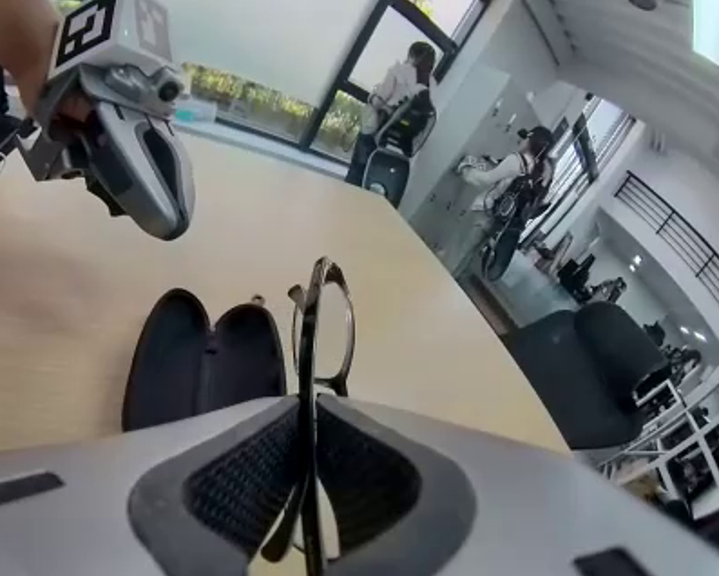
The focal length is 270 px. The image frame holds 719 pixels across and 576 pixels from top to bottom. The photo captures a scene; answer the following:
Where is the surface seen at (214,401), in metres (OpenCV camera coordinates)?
(-0.121, 0.101, 0.209)

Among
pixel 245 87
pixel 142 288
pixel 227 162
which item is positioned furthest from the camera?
pixel 245 87

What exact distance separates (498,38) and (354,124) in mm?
1601

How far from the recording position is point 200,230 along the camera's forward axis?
0.351 meters

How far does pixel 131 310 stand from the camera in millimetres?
223

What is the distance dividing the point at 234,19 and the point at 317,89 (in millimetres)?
866

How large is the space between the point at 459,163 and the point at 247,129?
6.113ft

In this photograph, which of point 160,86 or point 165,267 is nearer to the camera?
point 160,86

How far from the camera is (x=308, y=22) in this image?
1.490 metres

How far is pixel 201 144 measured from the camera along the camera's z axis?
527 mm

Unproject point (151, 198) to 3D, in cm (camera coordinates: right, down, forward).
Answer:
(-12.8, -5.5, 13.4)

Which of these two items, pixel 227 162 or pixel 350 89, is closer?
pixel 227 162

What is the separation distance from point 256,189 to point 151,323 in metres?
0.409

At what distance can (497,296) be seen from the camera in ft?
9.361

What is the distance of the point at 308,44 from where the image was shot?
1619 millimetres

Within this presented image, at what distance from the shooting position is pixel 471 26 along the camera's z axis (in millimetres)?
1872

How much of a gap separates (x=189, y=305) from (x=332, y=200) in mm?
531

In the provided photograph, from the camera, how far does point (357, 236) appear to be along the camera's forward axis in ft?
2.028

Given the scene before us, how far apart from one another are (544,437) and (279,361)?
21.77 inches

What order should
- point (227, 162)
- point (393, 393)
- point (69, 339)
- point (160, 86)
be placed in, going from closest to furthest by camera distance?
1. point (160, 86)
2. point (69, 339)
3. point (393, 393)
4. point (227, 162)

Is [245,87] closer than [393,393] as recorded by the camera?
No

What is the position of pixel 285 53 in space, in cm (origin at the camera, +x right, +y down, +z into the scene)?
(-50.6, -179.4, 161.2)

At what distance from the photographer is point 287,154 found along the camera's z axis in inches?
80.50
